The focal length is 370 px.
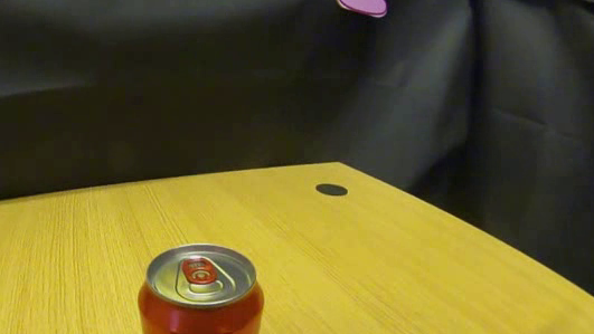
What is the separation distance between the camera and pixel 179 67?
48.7 cm

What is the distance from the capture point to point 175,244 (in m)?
0.362

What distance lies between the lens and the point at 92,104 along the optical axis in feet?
1.423

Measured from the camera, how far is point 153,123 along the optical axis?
50.0cm

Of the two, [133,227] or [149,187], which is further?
[149,187]

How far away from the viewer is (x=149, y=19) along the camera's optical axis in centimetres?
43.6

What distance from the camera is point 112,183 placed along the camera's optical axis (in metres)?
0.503

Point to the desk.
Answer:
[450, 299]

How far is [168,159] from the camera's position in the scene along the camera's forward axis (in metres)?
0.537

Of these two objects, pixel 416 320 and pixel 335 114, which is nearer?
pixel 416 320

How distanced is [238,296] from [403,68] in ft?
2.440

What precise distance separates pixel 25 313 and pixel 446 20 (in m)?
0.982

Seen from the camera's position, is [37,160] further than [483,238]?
No

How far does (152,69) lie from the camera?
465 mm

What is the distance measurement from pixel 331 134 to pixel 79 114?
0.463 metres

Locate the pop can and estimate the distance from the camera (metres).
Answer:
(200, 333), 0.133 metres

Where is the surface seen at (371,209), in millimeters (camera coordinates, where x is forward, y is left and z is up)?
(528, -114, -68)

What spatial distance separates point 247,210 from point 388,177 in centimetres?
44.1

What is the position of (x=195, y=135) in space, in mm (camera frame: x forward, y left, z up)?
(547, 157, 59)
